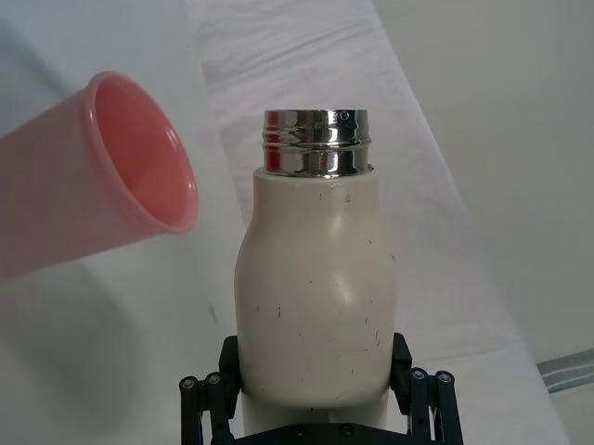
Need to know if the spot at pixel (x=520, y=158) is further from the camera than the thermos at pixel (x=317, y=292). yep
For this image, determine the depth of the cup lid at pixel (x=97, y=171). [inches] 4.6 in
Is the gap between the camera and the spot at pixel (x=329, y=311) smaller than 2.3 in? nope
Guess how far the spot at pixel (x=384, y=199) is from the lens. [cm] 54.5 cm
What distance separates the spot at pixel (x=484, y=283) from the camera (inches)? 19.4 in
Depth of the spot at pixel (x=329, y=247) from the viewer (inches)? 5.0 in
